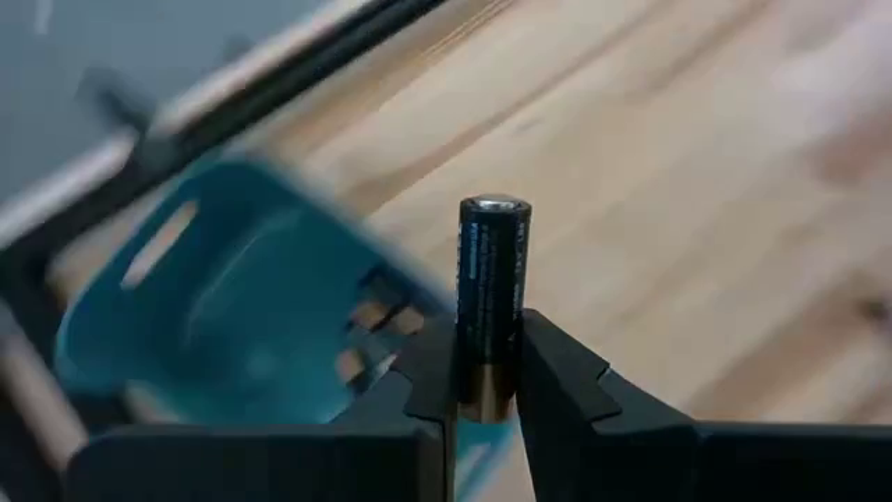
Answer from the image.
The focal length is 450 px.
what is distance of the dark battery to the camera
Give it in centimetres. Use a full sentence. The range from the camera to the dark battery is 8.5 centimeters.
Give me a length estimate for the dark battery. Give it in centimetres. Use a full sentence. The estimate for the length of the dark battery is 4.7 centimeters.
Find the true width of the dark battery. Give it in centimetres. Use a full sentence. The dark battery measures 1.3 centimeters across.
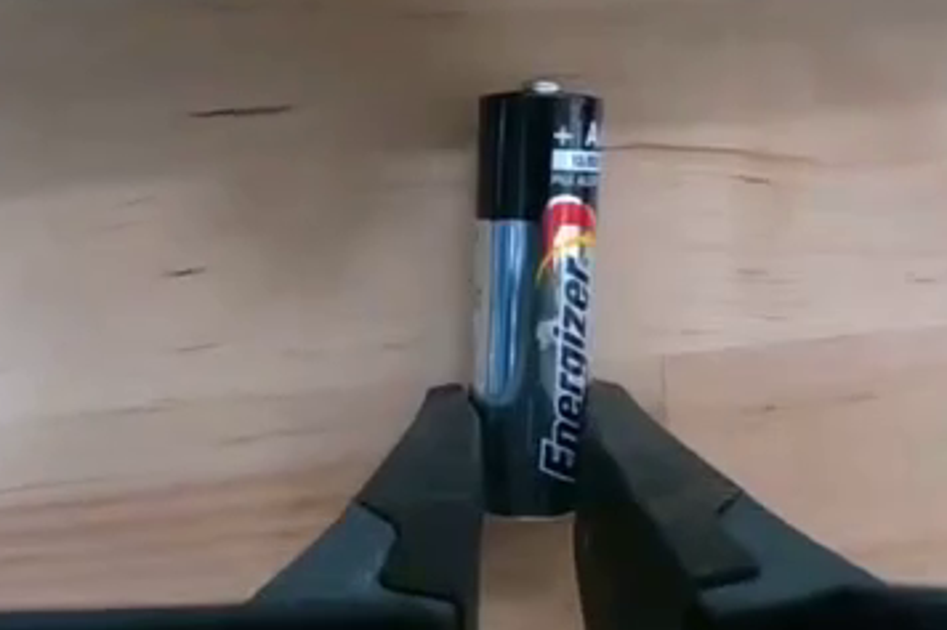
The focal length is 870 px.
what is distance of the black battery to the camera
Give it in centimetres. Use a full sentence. The range from the camera to the black battery is 9.3 centimeters.
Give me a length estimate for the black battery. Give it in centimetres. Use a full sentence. The estimate for the length of the black battery is 4.7 centimeters.
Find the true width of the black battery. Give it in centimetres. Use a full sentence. The black battery measures 1.2 centimeters across.
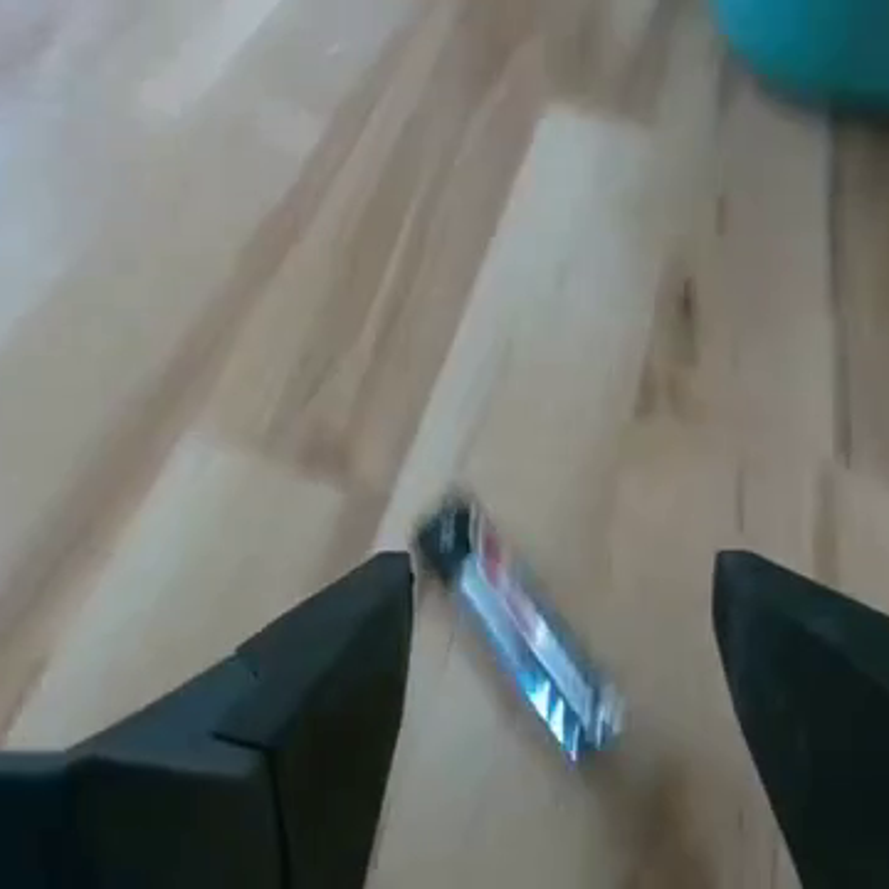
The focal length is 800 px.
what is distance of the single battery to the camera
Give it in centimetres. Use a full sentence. The range from the camera to the single battery is 14.8 centimeters.
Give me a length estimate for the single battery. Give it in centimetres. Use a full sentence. The estimate for the length of the single battery is 5.4 centimeters.
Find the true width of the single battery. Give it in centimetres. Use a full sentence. The single battery measures 1.4 centimeters across.
